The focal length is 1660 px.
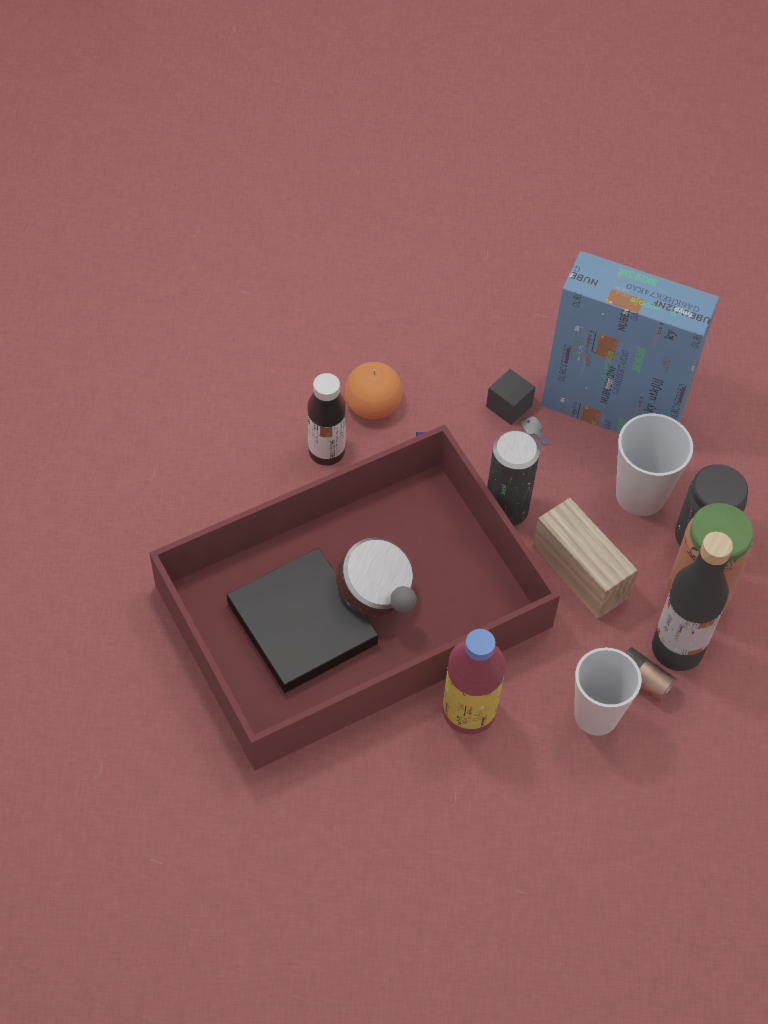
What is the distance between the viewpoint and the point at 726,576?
1832 millimetres

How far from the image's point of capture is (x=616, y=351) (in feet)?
6.329

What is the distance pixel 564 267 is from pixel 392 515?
45.1 cm

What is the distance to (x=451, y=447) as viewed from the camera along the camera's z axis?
6.411 ft

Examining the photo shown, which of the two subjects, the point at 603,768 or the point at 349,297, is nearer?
the point at 603,768

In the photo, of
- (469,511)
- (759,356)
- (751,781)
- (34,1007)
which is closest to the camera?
(34,1007)

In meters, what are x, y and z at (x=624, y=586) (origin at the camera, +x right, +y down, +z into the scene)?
(0.273, 0.085, 1.889)

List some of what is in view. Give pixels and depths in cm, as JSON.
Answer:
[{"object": "cube", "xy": [510, 396], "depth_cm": 202.8}, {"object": "bottle", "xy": [473, 683], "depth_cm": 173.5}]

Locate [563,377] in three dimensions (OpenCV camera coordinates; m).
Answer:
(0.217, -0.162, 2.008)

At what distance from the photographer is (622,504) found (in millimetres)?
1991

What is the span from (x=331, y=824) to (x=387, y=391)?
21.08 inches

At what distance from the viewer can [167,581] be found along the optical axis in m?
1.841

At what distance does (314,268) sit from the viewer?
7.149 feet

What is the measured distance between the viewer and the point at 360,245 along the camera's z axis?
2.202m

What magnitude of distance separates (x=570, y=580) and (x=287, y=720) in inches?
15.16

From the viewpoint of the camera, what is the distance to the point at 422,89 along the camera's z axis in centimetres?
235.7

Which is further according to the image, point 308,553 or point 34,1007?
point 308,553

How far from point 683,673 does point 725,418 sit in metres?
0.363
